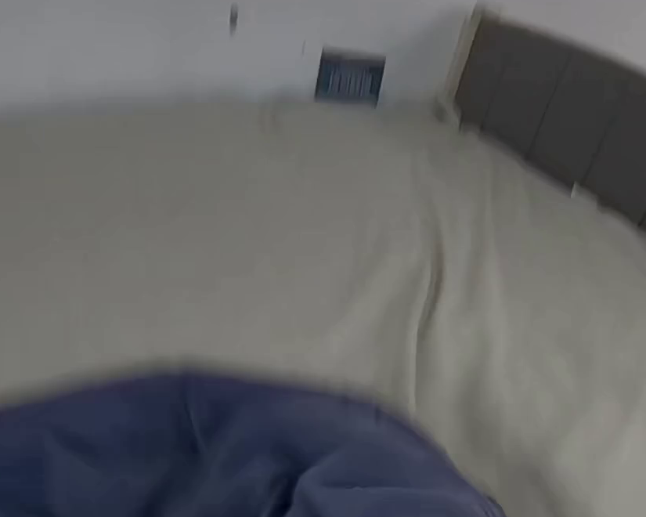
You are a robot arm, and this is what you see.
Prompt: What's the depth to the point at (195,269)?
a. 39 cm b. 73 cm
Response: a

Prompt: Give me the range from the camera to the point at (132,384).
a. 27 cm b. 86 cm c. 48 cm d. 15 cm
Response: a

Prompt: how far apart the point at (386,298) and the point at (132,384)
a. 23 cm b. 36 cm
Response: a

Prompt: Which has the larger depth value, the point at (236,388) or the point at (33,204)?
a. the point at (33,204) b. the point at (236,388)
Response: a

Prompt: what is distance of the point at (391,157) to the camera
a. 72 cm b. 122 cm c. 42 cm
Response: a

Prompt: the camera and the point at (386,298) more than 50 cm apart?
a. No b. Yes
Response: a

